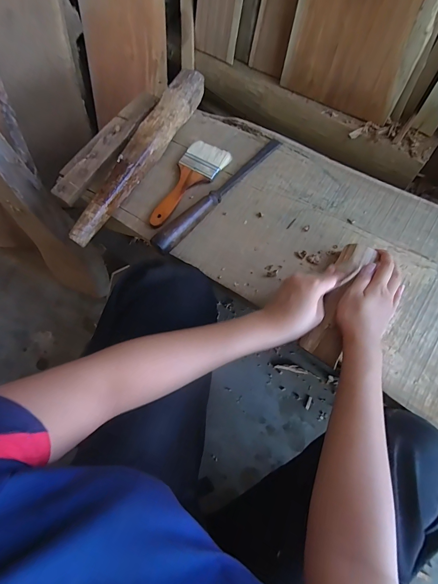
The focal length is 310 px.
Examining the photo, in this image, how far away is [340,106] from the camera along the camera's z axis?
69.2cm

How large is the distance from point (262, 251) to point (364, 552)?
0.380 m

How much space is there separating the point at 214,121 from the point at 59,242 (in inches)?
16.75

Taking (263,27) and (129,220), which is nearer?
(129,220)

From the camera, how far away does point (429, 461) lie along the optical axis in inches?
14.35

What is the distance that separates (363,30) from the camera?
1.899 feet

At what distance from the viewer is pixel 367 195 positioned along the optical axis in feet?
1.702

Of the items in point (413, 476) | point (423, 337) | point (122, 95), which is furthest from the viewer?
point (122, 95)

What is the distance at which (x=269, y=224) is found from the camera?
51.7 centimetres

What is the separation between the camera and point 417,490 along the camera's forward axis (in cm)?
34.8

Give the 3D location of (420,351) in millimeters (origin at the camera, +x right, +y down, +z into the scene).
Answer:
(284, 84, 440)

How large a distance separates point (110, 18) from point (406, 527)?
1.065 m

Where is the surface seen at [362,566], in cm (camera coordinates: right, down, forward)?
(12.3, 23.4, 26.7)

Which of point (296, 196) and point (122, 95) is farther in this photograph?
point (122, 95)

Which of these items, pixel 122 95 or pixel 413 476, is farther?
pixel 122 95

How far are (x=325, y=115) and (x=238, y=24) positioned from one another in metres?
0.284

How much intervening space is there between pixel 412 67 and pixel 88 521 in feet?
2.649

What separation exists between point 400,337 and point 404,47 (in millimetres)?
525

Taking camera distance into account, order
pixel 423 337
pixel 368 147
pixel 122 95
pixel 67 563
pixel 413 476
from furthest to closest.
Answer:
pixel 122 95 > pixel 368 147 > pixel 423 337 > pixel 413 476 > pixel 67 563

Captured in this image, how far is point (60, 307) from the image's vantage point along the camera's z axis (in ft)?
2.685

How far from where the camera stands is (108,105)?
31.90 inches

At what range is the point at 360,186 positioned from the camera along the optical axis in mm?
524

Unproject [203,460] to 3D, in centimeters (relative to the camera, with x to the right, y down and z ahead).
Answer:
(-3.4, 37.4, 69.3)
